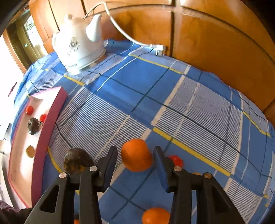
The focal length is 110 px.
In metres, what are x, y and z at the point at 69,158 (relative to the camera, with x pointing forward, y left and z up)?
(0.116, 0.089, -0.052)

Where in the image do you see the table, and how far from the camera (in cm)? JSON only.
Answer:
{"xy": [172, 96], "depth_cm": 18.7}

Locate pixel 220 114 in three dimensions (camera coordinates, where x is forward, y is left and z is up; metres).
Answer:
(0.158, -0.170, 0.012)

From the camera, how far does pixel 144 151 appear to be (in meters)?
0.114

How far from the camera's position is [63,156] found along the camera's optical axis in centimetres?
14.5

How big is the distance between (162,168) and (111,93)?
0.166 m

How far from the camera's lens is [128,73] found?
8.82 inches

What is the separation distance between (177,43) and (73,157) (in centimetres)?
35.4

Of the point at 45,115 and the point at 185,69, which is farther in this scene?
the point at 185,69

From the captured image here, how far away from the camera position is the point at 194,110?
169 mm

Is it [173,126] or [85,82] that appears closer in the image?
[173,126]

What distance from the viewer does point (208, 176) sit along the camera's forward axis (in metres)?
0.063

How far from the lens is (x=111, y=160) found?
0.094 meters

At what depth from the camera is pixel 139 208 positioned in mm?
107

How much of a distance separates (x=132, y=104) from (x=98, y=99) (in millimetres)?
69

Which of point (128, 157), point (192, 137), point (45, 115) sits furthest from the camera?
point (45, 115)

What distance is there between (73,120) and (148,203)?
187 mm

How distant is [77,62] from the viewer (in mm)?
234
